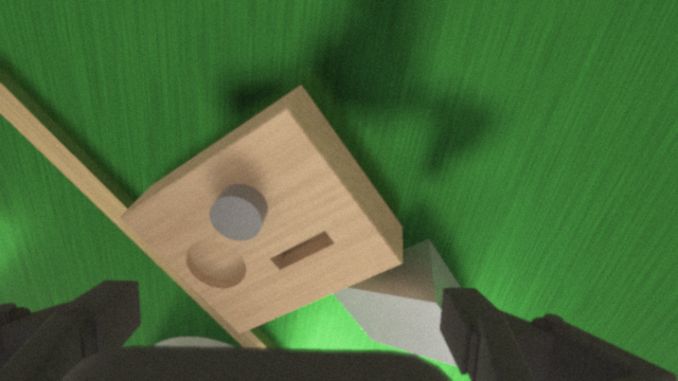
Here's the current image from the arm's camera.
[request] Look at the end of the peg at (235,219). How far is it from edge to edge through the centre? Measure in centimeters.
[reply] 1.8
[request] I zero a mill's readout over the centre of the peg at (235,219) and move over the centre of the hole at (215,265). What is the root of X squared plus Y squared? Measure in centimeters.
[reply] 3.2
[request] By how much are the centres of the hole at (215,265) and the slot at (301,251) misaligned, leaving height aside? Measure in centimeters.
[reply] 3.6
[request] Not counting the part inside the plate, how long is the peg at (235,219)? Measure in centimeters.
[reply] 0.8
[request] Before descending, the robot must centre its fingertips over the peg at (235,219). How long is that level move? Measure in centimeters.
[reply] 2.8
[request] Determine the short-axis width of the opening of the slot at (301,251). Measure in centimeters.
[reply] 0.6
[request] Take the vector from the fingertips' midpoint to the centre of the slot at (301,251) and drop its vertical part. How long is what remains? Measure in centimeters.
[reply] 0.4
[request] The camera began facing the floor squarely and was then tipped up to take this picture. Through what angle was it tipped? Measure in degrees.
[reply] 31
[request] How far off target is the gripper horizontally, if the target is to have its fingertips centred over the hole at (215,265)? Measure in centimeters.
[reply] 3.9
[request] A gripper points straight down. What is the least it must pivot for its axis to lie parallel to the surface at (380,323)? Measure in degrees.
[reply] 55
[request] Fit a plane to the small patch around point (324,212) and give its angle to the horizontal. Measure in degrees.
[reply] 0
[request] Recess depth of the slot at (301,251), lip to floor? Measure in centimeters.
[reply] 1.0
